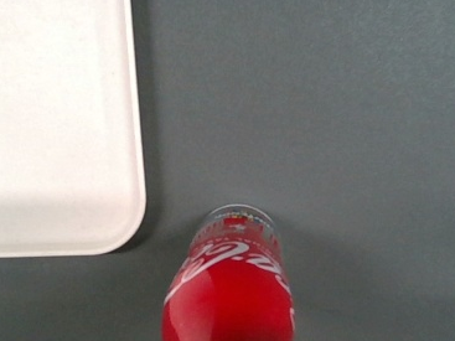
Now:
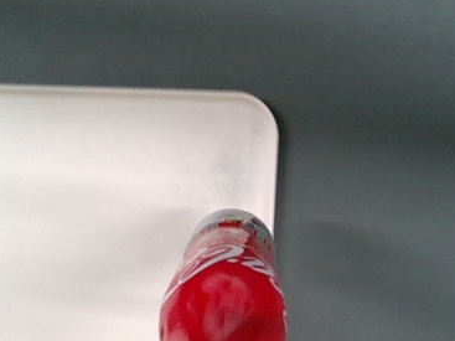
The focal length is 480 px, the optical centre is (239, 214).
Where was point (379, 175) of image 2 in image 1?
out of view
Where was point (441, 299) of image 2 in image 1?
[391, 47]
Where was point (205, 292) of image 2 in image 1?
moved
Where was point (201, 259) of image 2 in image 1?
moved
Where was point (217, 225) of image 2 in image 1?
moved
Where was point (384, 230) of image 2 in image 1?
out of view
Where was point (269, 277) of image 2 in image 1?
moved
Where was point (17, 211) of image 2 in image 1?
out of view
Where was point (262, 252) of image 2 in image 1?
moved
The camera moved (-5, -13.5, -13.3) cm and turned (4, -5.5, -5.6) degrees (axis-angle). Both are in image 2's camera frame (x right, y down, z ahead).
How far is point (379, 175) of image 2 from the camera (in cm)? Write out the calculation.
In image 1: out of view, so can't triangulate
Estimated depth ≈ 38.8 cm
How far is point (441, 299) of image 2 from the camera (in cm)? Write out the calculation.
In image 1: (391, 47)
Lens distortion: small
With the camera's turn undone = (391, 47) rotated by (-4, 5.5, 5.6) degrees = (454, 96)
Shift in y = 96 - 299 = -203 px
Pixels from centre = 96 - 214 = -118 px
Depth = (focal length × move down - pixels from centre × move ahead) / shift = (480 × (-13.5) - (-118) × (-13.3)) / (-203) = (-6480 - 1569.4) / (-203) = -8049.4 / (-203) = 39.7 cm
